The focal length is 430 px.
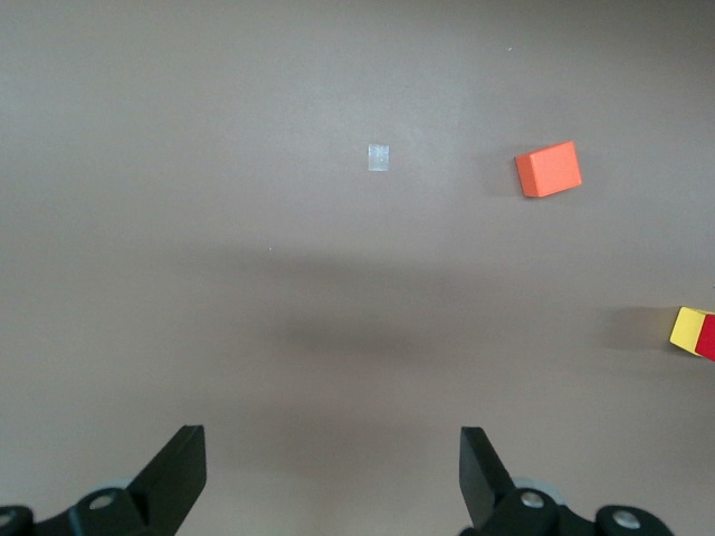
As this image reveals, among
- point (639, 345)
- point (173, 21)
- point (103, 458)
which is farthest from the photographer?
point (103, 458)

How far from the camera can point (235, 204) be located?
52.8cm

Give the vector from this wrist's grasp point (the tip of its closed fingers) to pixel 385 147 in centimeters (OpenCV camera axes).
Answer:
(4.0, -21.1, 35.0)

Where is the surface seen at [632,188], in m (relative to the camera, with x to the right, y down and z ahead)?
(0.330, -0.103, 0.521)

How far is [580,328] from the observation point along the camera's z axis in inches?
21.81

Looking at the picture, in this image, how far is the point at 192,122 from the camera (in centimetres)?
51.0

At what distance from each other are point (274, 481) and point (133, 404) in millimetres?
219

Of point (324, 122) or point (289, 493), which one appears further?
point (289, 493)

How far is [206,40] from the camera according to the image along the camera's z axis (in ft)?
1.61

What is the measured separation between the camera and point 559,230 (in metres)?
0.53

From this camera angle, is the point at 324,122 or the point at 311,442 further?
the point at 311,442

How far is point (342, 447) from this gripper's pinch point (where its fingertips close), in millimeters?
459

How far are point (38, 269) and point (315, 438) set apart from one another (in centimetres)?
41.9

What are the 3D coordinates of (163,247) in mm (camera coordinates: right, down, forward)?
(-247, -32, 539)

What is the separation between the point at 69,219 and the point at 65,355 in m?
0.18

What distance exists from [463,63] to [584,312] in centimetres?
34.1

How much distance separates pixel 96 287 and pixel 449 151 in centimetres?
47.4

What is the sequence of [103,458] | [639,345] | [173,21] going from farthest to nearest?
[103,458] → [639,345] → [173,21]

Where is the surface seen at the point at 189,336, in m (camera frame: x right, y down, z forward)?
(-0.223, 0.083, 0.561)

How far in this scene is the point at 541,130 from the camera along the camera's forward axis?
0.51 metres

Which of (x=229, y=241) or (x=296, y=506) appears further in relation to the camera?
(x=296, y=506)

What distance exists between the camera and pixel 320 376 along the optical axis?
570mm

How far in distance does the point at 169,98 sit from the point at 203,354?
318mm

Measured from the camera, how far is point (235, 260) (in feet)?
1.78

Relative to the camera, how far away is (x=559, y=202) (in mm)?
525

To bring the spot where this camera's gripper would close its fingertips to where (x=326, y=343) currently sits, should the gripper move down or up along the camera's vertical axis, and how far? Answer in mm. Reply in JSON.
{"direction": "down", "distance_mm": 29}

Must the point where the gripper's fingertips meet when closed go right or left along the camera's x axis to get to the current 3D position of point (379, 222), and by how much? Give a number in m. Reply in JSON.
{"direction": "right", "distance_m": 0.033}
